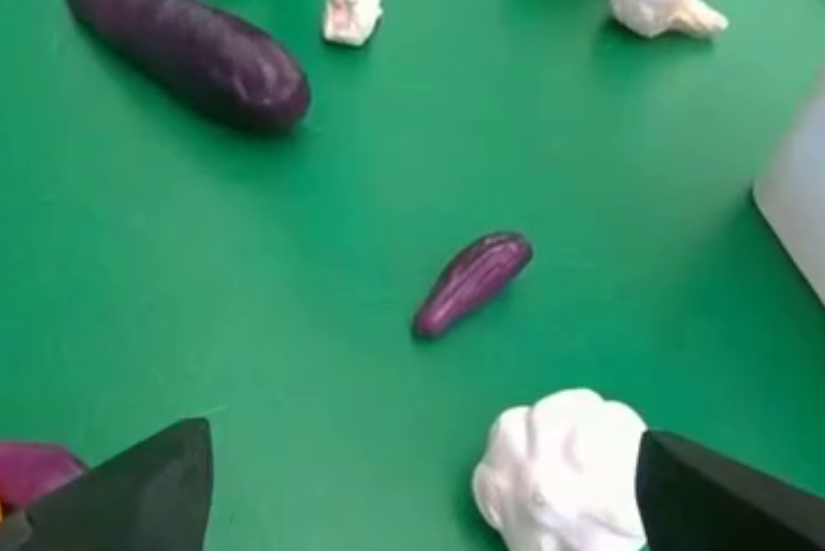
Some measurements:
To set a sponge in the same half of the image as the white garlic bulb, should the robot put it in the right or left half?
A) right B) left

A

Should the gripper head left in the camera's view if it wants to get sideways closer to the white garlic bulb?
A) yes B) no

B

